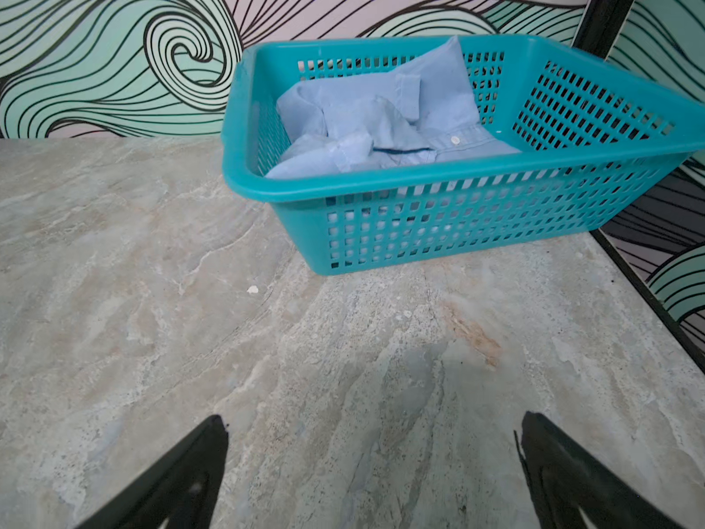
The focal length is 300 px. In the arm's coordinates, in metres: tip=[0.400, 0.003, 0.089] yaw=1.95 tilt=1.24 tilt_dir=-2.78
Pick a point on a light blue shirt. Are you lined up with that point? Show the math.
Light blue shirt: at (411, 100)
Going straight down, the gripper lands at: (359, 485)
Gap right in the picture ≈ 0.052 m
Gap up in the picture ≈ 0.329 m
Picture right, in the arm's axes = (cos(yaw), sin(yaw)) = (cos(1.95), sin(1.95)) = (-0.370, 0.929)
Picture up, in the arm's axes = (-sin(yaw), cos(yaw)) = (-0.929, -0.370)
Move = gap right * picture right + gap up * picture up = 0.052 * (-0.370, 0.929) + 0.329 * (-0.929, -0.370) = (-0.325, -0.073) m
New position = tip + move = (0.400, 0.003) + (-0.325, -0.073) = (0.075, -0.070) m
Distance to move = sqrt((-0.325)^2 + (-0.073)^2) = 0.333 m
Lined up (within 0.02 m)? 0.333 >= 0.02, so no
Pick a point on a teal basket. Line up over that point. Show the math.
Teal basket: at (602, 131)
Going straight down, the gripper lands at: (359, 485)
Gap right in the picture ≈ 0.232 m
Gap up in the picture ≈ 0.255 m
Picture right, in the arm's axes = (cos(yaw), sin(yaw)) = (cos(1.95), sin(1.95)) = (-0.370, 0.929)
Picture up, in the arm's axes = (-sin(yaw), cos(yaw)) = (-0.929, -0.370)
Move = gap right * picture right + gap up * picture up = 0.232 * (-0.370, 0.929) + 0.255 * (-0.929, -0.370) = (-0.323, 0.121) m
New position = tip + move = (0.400, 0.003) + (-0.323, 0.121) = (0.077, 0.124) m
Distance to move = sqrt((-0.323)^2 + 0.121^2) = 0.345 m
Lined up to begin with (within 0.02 m)? 0.345 >= 0.02, so no
